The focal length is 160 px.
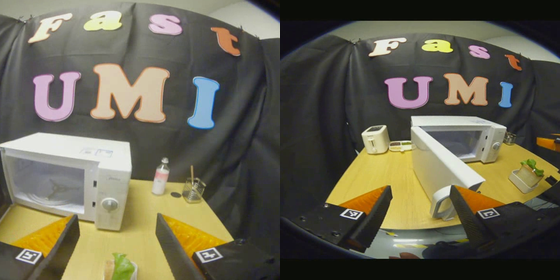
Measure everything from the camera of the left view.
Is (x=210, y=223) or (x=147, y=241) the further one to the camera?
(x=210, y=223)

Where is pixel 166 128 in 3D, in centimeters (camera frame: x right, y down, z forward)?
(12.8, -6.3, 73.0)

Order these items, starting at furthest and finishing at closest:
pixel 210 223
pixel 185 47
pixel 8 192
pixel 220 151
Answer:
pixel 220 151, pixel 185 47, pixel 210 223, pixel 8 192

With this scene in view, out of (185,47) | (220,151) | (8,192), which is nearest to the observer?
(8,192)

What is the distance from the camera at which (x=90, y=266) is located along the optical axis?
0.237 m

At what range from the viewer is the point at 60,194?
1.479 ft

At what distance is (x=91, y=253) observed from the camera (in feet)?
0.932

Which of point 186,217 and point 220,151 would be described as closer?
point 186,217

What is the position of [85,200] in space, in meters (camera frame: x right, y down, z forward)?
(-0.157, 0.201, 0.393)

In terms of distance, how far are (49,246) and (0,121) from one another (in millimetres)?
1002

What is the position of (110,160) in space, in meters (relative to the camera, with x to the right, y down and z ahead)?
(-0.078, 0.062, 0.392)

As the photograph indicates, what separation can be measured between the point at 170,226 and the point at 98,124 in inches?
26.02

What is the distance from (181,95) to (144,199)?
1.877 ft

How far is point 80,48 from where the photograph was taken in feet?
2.005

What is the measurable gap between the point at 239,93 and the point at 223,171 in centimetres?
52.1

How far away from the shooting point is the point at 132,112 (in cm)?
70.5

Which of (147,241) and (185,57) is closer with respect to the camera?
(147,241)

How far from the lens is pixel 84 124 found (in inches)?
27.65

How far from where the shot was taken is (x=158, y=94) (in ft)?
2.272

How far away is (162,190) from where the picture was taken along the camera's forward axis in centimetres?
65.6

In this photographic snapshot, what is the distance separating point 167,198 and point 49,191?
501 mm

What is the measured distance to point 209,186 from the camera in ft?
2.677

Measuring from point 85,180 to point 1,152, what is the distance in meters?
0.290
